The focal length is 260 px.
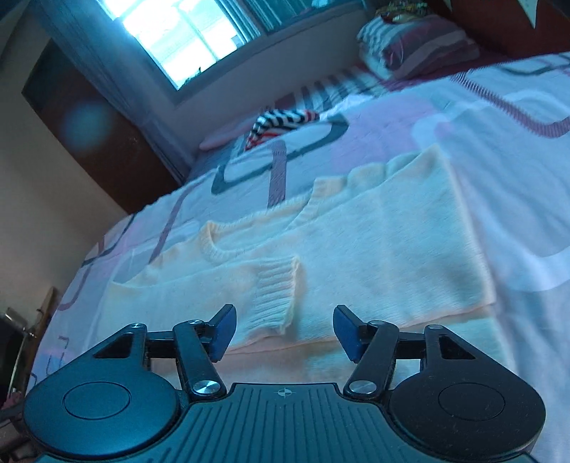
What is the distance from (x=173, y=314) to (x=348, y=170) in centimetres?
25.7

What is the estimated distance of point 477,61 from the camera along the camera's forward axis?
2.508 ft

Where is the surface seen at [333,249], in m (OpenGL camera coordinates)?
(0.042, -0.003, -0.222)

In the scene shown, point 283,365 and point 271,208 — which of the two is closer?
point 283,365

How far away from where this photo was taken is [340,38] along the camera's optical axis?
1.372 meters

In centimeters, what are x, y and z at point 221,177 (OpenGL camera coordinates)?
(-11.5, 12.6, -46.5)

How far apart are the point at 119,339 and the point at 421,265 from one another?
0.179m

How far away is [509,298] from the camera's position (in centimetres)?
11.9

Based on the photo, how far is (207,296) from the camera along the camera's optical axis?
265mm

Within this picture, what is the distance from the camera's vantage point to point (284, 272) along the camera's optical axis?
234 mm

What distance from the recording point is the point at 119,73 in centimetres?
140.3

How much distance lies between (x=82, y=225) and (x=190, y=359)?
2822 mm

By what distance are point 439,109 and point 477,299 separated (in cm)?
27.4

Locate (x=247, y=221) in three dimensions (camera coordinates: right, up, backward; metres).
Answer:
(-0.044, 0.030, -0.320)

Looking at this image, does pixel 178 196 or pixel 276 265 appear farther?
pixel 178 196

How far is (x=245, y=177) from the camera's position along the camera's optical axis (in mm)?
411

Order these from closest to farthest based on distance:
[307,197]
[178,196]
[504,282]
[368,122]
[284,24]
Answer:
[504,282] → [307,197] → [368,122] → [178,196] → [284,24]

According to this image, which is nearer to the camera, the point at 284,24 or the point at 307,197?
the point at 307,197

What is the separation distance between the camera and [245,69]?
5.192 ft

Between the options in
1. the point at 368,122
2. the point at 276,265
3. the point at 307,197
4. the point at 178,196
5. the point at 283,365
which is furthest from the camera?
the point at 178,196

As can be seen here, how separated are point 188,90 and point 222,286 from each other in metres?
2.022

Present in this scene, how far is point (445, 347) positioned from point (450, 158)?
21.7 cm

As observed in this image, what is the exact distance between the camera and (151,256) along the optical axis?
420 millimetres
